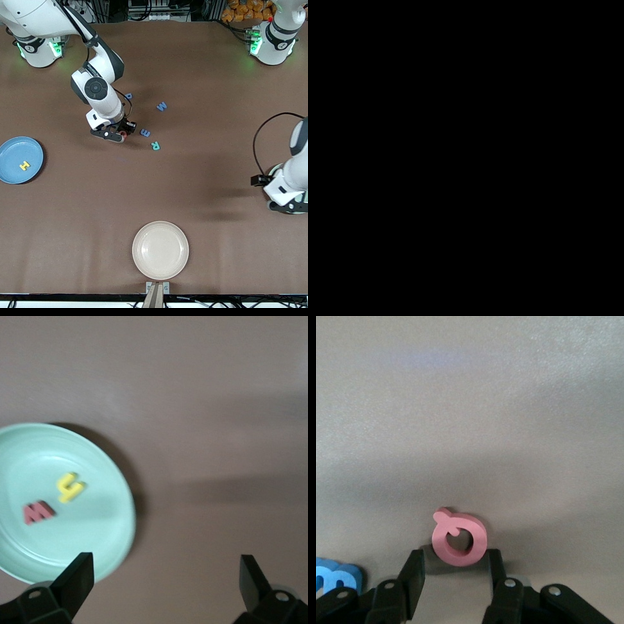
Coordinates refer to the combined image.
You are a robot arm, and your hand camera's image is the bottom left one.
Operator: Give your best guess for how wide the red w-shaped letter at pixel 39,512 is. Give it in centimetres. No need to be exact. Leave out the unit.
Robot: 2
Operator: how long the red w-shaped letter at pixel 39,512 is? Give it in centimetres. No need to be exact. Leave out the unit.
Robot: 3
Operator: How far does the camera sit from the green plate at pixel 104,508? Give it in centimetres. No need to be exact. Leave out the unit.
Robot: 30
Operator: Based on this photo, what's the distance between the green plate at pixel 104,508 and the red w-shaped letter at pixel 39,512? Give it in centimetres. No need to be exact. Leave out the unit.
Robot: 8
